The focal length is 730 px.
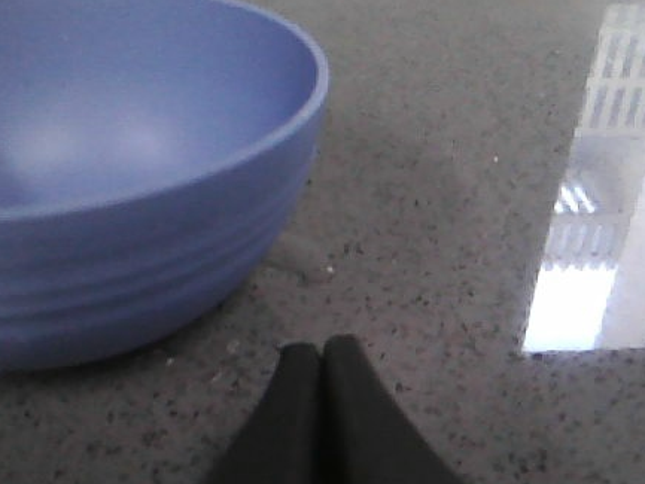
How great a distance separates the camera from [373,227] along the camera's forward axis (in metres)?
0.262

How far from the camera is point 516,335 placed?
0.218 m

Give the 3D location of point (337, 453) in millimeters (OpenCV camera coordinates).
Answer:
(2, 25, 89)

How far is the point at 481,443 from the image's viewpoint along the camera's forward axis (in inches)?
7.30

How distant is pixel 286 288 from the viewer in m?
0.232

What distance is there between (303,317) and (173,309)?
0.057 m

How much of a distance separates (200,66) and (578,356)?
0.152 metres

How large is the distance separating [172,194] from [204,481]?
2.92 inches

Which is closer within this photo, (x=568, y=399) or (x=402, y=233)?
(x=568, y=399)

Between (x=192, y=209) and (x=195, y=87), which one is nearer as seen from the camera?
(x=192, y=209)

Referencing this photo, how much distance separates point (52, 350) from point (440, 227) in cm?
14.5

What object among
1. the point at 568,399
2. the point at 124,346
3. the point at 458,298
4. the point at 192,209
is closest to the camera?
the point at 192,209

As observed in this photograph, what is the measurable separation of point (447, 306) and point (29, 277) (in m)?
0.127

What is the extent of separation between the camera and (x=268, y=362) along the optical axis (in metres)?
0.206

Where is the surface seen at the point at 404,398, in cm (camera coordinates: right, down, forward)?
(2.2, 4.1, 19.6)

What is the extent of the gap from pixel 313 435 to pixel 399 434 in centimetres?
1.0

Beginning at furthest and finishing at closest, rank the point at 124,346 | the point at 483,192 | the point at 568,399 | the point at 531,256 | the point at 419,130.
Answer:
the point at 419,130, the point at 483,192, the point at 531,256, the point at 568,399, the point at 124,346

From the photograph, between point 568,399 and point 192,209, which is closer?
point 192,209

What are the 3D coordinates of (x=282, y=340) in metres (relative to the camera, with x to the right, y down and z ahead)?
(-0.012, 0.028, 0.213)

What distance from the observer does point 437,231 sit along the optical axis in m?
0.261

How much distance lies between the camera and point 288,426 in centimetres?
8.8

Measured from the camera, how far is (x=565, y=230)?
0.265 m

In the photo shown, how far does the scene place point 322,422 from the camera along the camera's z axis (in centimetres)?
9.4
